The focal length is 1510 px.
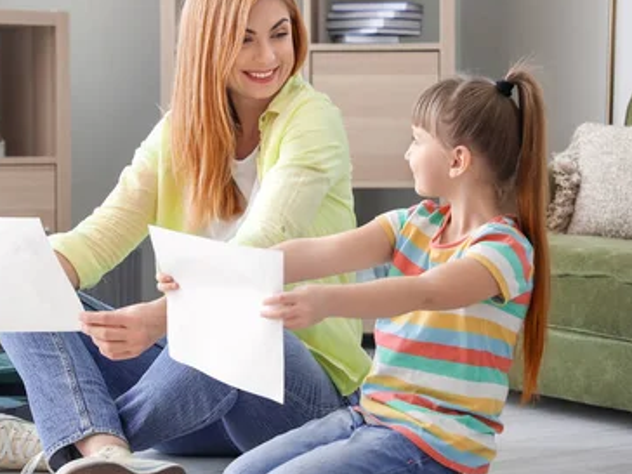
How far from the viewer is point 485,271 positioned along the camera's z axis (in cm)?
200

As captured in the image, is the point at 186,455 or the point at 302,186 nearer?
the point at 302,186

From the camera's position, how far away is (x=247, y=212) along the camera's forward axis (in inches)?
92.3

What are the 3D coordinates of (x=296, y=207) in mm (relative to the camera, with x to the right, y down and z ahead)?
(-29, -43, 2215)

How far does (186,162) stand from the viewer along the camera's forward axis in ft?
7.72

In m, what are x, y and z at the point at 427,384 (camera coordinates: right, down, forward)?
(0.15, 0.20, 2.08)

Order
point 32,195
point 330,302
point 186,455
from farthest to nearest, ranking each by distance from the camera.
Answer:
point 32,195 > point 186,455 > point 330,302

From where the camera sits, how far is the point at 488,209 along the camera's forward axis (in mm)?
2130

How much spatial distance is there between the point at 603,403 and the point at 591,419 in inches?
2.7

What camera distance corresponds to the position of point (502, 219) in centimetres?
211

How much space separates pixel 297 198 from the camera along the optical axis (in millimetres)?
2219

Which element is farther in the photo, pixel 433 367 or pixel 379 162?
pixel 379 162

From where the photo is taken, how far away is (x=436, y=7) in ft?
15.0

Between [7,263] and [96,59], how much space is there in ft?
8.21

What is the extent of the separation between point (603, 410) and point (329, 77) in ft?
4.08

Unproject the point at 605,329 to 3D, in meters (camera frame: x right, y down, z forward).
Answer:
(0.57, 0.18, 2.98)

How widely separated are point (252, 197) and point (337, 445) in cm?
47

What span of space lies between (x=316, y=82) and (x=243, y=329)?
2.17 meters

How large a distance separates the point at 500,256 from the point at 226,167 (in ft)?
1.76

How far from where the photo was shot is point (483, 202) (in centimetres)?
213

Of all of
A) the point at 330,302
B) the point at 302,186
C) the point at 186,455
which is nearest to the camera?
the point at 330,302

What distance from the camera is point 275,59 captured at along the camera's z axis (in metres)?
2.29

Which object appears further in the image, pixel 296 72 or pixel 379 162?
pixel 379 162
